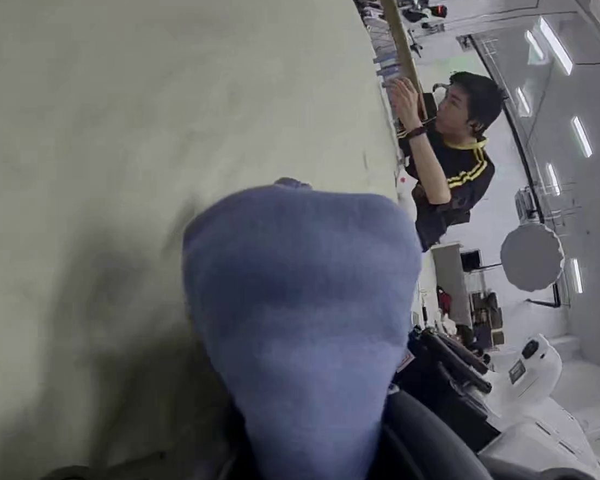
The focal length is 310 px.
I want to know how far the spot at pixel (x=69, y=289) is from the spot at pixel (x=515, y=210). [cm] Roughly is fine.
Approximately 983 centimeters.
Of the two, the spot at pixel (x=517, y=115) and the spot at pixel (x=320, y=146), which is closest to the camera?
The spot at pixel (x=320, y=146).
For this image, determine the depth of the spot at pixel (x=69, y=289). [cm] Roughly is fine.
Approximately 7 centimeters.
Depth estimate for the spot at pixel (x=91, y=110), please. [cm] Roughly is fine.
Approximately 8 centimeters.
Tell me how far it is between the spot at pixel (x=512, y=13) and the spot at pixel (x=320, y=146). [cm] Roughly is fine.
Approximately 781 centimeters.
